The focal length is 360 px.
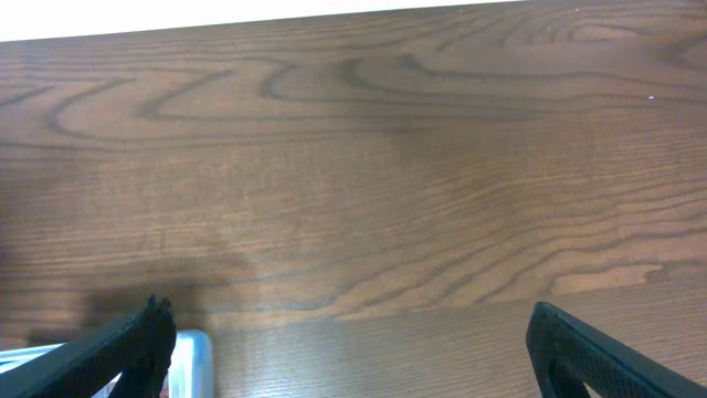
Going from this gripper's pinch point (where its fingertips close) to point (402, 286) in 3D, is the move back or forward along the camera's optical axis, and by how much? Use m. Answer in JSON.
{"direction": "forward", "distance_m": 0.267}

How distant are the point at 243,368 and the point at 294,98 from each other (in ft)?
0.938

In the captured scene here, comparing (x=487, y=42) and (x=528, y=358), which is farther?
(x=487, y=42)

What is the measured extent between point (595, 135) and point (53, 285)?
23.65 inches

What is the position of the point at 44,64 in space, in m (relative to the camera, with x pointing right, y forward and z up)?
(-0.353, 0.410, 0.153)

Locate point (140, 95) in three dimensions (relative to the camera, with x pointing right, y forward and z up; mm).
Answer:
(-238, 404, 116)

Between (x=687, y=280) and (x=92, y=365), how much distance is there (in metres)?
0.504

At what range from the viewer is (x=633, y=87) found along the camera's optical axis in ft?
1.376

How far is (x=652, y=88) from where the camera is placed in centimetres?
42.0

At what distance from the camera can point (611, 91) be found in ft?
1.370

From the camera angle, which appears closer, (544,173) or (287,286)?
(287,286)

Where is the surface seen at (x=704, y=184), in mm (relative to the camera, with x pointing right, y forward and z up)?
(392, 394, 15)

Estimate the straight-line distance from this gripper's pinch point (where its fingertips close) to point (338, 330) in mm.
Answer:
274

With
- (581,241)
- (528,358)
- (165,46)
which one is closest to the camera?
(528,358)

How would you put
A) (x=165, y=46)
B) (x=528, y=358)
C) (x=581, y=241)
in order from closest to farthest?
(x=528, y=358) → (x=581, y=241) → (x=165, y=46)

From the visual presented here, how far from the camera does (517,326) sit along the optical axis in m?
0.355

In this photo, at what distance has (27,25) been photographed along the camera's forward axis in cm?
40.2

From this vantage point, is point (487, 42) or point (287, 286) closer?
point (287, 286)

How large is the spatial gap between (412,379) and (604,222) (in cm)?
26.2

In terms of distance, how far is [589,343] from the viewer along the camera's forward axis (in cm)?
7.2

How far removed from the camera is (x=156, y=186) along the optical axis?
0.381 meters

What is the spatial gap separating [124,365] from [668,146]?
53.3 centimetres

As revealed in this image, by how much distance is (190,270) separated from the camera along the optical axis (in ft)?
1.189

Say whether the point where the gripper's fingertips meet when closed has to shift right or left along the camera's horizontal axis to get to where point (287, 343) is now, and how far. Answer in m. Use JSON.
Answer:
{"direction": "left", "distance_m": 0.061}

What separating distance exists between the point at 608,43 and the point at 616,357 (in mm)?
502

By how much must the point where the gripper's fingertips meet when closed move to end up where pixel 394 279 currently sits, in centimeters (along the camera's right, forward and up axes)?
(4.5, 26.9, -4.8)

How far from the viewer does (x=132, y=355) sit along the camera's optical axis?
78 mm
